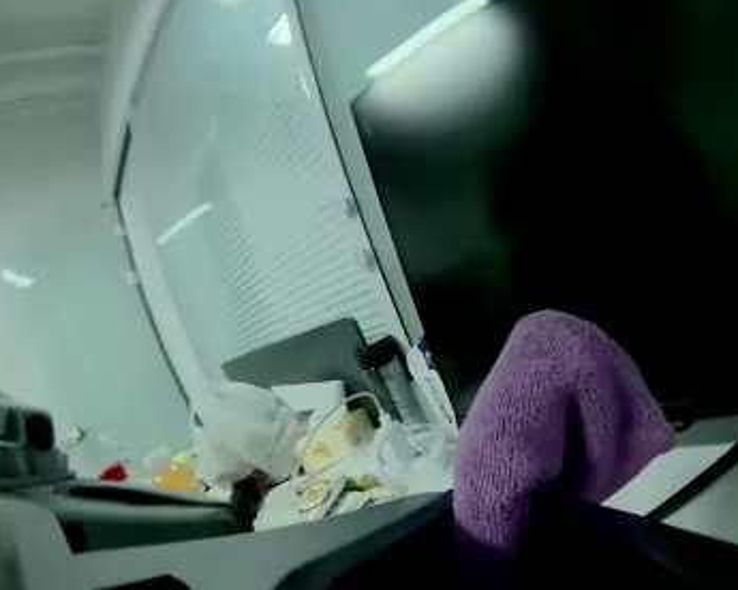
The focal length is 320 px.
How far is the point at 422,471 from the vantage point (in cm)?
41.5

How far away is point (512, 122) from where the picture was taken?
8.06 inches

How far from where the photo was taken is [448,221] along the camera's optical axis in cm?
26.5

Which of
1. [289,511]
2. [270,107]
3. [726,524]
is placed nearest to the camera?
[726,524]

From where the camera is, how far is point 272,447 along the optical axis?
617mm

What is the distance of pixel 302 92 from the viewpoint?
1.945 ft

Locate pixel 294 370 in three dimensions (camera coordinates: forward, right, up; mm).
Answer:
(804, -184, -178)

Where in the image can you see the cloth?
(548, 405)

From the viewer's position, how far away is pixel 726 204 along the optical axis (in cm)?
11.1

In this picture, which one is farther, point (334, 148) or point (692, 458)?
point (334, 148)

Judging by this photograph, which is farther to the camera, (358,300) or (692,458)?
(358,300)

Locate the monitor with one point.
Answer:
[730, 161]

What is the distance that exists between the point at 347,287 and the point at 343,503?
1.179 feet

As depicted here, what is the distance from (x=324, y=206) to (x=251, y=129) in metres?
0.325

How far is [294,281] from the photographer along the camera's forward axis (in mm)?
744

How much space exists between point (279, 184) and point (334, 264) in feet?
0.748

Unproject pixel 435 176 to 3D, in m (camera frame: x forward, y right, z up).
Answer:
(0.264, 0.051, 0.101)

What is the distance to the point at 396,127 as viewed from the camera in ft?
0.926

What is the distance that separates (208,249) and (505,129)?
105.3 centimetres
